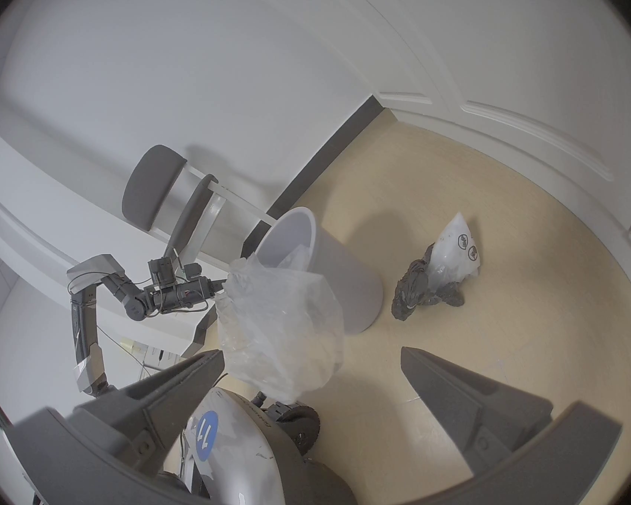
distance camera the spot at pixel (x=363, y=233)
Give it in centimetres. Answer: Around 54.7 centimetres.
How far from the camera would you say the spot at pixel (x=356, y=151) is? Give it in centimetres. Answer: Around 79.8 centimetres.
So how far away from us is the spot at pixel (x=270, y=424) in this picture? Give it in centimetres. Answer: Around 23.8 centimetres.
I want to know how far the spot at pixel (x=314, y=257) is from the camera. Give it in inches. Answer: Around 10.2 inches.
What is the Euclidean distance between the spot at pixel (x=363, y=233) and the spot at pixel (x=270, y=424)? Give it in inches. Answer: Around 19.7 inches.
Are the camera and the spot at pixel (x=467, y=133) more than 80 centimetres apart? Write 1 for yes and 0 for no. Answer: 0
